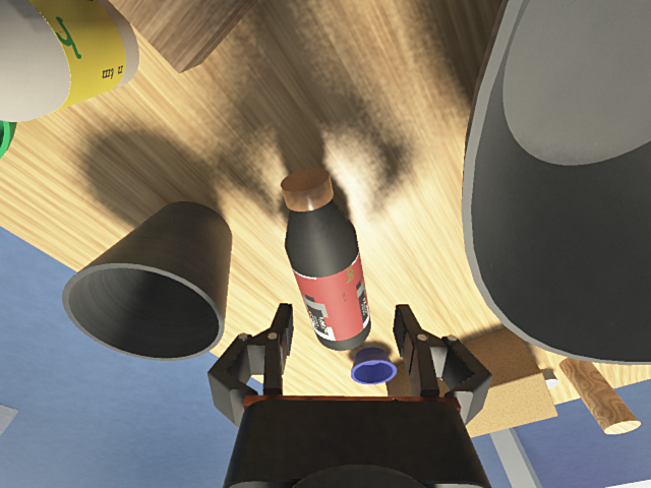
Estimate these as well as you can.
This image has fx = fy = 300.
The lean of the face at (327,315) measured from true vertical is 75 degrees.
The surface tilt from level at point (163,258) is 81 degrees.
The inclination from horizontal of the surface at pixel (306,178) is 90 degrees.
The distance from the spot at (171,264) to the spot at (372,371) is 269 millimetres.
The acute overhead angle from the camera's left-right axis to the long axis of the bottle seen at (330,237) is 79 degrees.
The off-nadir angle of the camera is 37 degrees.
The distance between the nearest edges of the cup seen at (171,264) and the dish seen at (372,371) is 171 millimetres.
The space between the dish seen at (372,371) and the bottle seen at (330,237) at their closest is 70 millimetres.
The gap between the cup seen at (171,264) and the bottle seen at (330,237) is 39 millimetres.
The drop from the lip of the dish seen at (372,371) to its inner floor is 18 millimetres.
